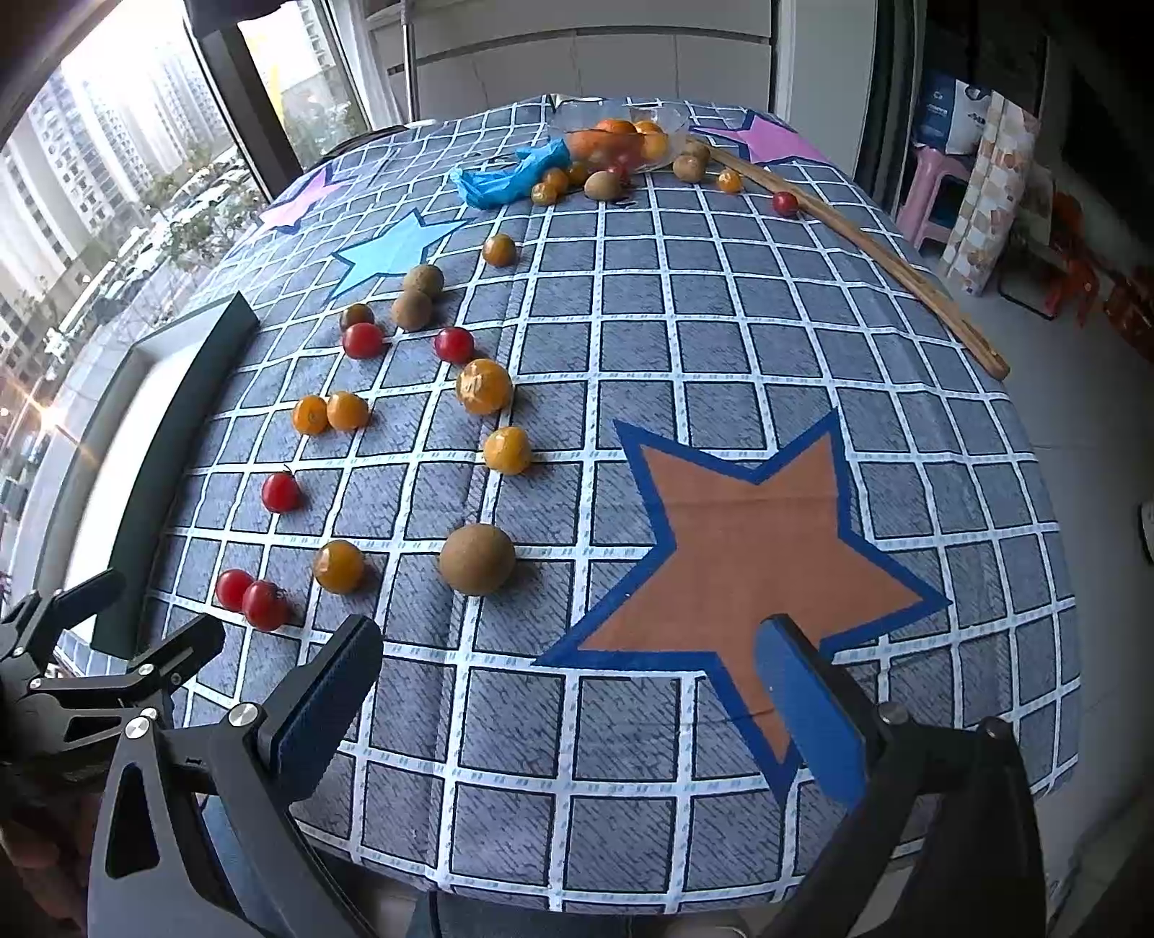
The brown round fruit at (477, 558) and the long wooden stick at (873, 253) are 32.6cm apart.
To fit around the brown round fruit at (477, 558), the fingers should spread 2.6cm.
The distance from the orange star at (743, 549) to the crumpled blue bag at (509, 177) is 31.3cm.
Between the brown round fruit at (477, 558) and the crumpled blue bag at (509, 177), the lens is nearest to the brown round fruit.
In camera coordinates, the orange star at (743, 549) has a depth of 15.6cm.
